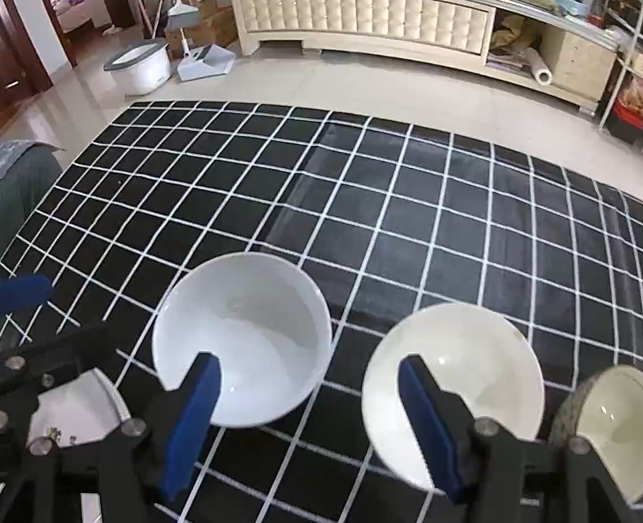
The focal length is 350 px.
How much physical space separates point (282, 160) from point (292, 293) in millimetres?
188

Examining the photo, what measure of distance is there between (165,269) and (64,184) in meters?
0.27

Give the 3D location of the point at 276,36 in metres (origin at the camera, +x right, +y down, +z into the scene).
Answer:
(-0.202, -1.058, 1.348)

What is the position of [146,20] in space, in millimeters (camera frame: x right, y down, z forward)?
(-1005, -1424, 1437)

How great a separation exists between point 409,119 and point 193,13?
1.12 m

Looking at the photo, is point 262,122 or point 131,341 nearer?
point 131,341

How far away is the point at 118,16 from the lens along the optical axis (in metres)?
2.30

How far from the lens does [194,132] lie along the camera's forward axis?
402 millimetres

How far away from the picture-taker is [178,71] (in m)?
1.32

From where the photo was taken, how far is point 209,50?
4.503 ft

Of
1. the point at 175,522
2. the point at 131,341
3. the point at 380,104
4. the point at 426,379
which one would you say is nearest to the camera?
the point at 426,379

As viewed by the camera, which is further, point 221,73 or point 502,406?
point 221,73

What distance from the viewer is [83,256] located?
0.31 m

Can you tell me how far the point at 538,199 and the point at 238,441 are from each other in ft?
1.19

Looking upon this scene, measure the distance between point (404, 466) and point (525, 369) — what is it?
93mm

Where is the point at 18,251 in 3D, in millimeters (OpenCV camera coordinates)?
(-400, -17, 321)

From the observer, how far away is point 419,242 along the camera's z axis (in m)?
0.29

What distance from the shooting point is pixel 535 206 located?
305 mm

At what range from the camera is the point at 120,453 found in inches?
2.33

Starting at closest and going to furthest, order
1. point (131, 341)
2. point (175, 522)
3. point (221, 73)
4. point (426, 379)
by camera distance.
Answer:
1. point (426, 379)
2. point (175, 522)
3. point (131, 341)
4. point (221, 73)

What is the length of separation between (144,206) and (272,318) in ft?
0.71

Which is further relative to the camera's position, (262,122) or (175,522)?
(262,122)

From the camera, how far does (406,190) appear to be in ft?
1.06
